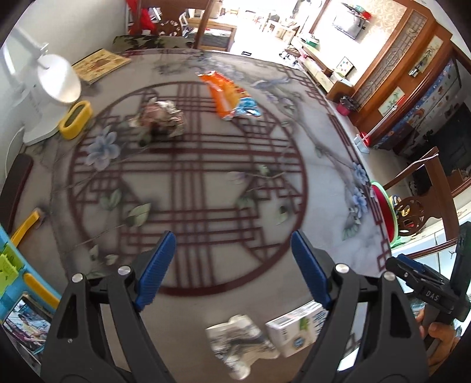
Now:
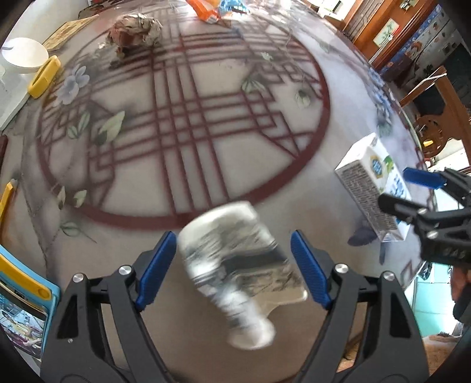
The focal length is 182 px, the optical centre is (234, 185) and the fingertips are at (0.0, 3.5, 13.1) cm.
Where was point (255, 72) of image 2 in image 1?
[250, 189]
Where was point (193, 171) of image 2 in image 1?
[194, 264]
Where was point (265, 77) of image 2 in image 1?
[257, 194]
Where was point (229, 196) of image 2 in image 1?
[214, 283]
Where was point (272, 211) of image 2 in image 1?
[239, 295]
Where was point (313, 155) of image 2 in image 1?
[276, 261]
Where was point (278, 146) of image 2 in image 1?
[253, 254]
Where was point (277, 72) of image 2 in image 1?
[268, 188]
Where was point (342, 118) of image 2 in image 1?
[310, 229]
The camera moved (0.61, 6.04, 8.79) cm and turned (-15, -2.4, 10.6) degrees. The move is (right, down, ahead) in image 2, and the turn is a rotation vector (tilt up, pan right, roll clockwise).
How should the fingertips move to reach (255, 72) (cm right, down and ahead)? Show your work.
Same point in image 1: (250, 189)
Lens distortion: too large to triangulate
Estimated depth ≈ 18.5 cm
Right of the camera ≈ 2.6 cm
Down from the camera ≈ -13.3 cm
From the fingertips = (right, down, depth) − fingertips = (2.6, -13.3, 18.5) − (0.0, 3.5, 13.1) = (2.6, -16.8, 5.4) cm
Between the fingers? no
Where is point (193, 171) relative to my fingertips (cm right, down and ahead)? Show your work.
Same point in image 1: (194, 264)
Lens distortion: too large to triangulate
Estimated depth ≈ 14.4 cm
Right of the camera = (x − centre x) × depth ÷ focal length = (193 − 234) × 14.4 ÷ 182 = -3.2 cm
Down from the camera = (y − centre y) × depth ÷ focal length = (171 − 185) × 14.4 ÷ 182 = -1.1 cm
From the fingertips = (right, down, depth) − fingertips = (-3.2, -1.1, 14.4) − (0.0, 3.5, 13.1) = (-3.2, -4.6, 1.3) cm
Between the fingers? no
